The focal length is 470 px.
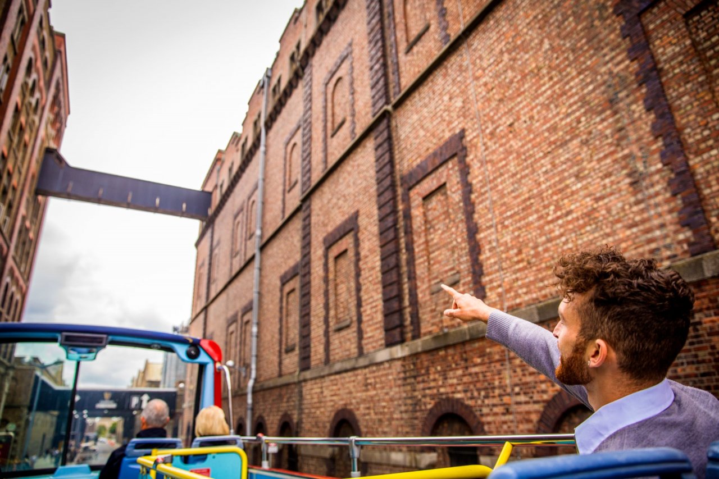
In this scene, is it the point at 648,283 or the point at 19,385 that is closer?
the point at 648,283

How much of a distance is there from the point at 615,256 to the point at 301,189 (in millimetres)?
14337

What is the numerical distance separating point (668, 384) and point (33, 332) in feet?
18.9

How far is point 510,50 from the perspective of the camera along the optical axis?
8117mm

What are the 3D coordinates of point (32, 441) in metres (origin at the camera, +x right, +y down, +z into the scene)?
(-3.37, 2.09, 4.87)

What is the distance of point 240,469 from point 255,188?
1802 centimetres

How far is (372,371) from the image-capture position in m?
9.89

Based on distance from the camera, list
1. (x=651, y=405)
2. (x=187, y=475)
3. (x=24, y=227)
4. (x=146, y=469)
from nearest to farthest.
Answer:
(x=651, y=405) < (x=187, y=475) < (x=146, y=469) < (x=24, y=227)

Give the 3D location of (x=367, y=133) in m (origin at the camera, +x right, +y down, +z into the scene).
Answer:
(0.20, -2.60, 11.61)

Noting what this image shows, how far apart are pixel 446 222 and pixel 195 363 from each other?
5.05 m

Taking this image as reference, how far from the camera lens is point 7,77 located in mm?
19391

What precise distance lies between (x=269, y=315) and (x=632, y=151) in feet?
43.3

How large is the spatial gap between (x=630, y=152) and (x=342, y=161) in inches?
308

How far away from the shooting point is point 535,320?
21.7ft

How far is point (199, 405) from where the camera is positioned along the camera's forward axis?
19.0 ft

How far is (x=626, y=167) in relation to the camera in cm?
608

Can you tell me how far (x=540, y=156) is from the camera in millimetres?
7230

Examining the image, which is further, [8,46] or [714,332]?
[8,46]

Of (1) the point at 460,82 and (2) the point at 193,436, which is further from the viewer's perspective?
(1) the point at 460,82

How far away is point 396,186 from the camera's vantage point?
1034 centimetres

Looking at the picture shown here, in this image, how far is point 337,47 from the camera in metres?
14.4

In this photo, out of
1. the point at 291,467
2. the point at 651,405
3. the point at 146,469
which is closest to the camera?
the point at 651,405

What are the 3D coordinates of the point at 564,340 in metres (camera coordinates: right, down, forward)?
(0.67, 0.33, 1.55)
